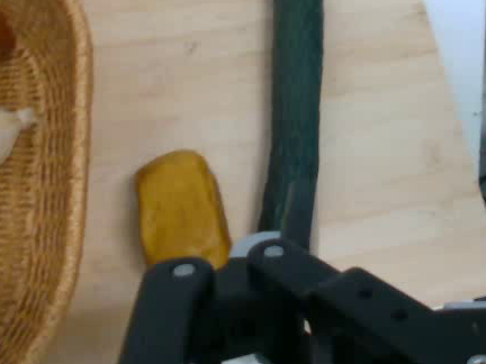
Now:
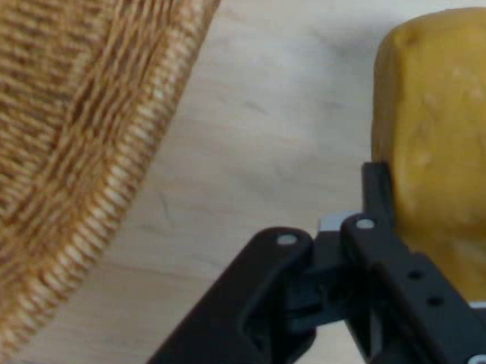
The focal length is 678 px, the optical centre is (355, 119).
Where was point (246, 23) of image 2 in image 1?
[111, 165]
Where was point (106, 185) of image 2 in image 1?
[65, 257]
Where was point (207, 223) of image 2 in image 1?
[126, 275]
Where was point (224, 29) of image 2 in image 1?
[100, 173]
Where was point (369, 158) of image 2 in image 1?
hidden
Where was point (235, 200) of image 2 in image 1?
[137, 258]
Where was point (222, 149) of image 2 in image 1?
[121, 235]
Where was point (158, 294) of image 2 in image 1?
[113, 321]
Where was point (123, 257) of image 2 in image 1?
[87, 310]
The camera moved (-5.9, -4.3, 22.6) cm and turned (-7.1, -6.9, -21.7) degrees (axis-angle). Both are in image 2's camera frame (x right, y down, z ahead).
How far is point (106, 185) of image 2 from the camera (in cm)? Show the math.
In image 1: (65, 257)
Lens distortion: small
Without the rotation = (65, 257) rotated by (7.1, 6.9, 21.7) degrees = (144, 73)
Shift in y = 73 - 185 = -112 px
Pixels from centre = 73 - 119 = -46 px
Depth = (focal length * move down - pixels from centre * move ahead) / shift = (678 * (-4.3) - (-46) * 22.6) / (-112) = (-2915.4 - (-1039.6)) / (-112) = -1875.8 / (-112) = 16.7 cm
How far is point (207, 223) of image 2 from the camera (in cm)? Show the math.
In image 1: (126, 275)
Lens distortion: small
Without the rotation = (126, 275) rotated by (7.1, 6.9, 21.7) degrees = (191, 111)
Shift in y = 111 - 223 = -112 px
Pixels from centre = 111 - 119 = -8 px
Depth = (focal length * move down - pixels from centre * move ahead) / shift = (678 * (-4.3) - (-8) * 22.6) / (-112) = (-2915.4 - (-180.8)) / (-112) = -2734.6 / (-112) = 24.4 cm
